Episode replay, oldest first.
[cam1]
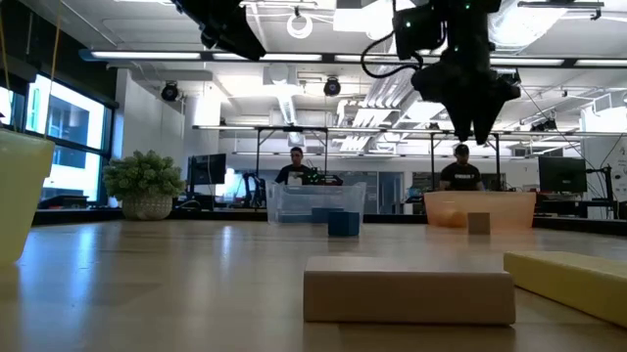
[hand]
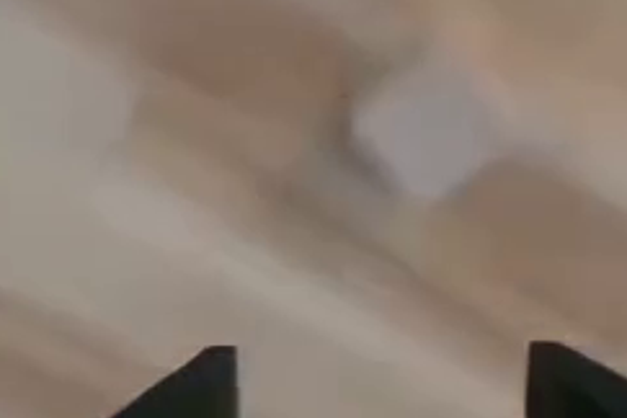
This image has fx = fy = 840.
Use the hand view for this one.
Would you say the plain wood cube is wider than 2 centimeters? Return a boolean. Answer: true
